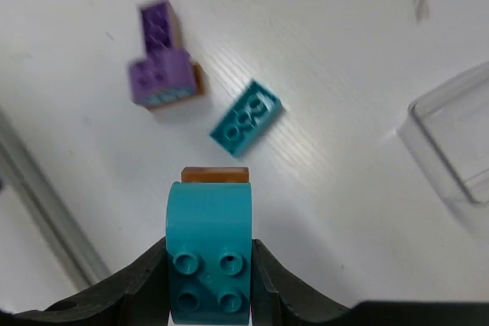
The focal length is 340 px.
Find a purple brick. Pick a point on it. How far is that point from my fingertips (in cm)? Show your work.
Where the fingertips would meet: at (211, 244), depth ~ 14.9 cm
Purple brick: at (161, 33), depth ~ 32.1 cm
Ahead = object depth - fingertip depth = 32.1 - 14.9 = 17.2 cm
Right of the fingertips ~ -5.5 cm
Down from the fingertips ~ -18.2 cm
Total distance = sqrt(ahead**2 + right**2 + down**2) = sqrt(17.2**2 + (-5.5)**2 + (-18.2)**2) = 25.6 cm
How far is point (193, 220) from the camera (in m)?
0.123
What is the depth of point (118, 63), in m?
0.357
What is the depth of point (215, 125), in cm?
30.0
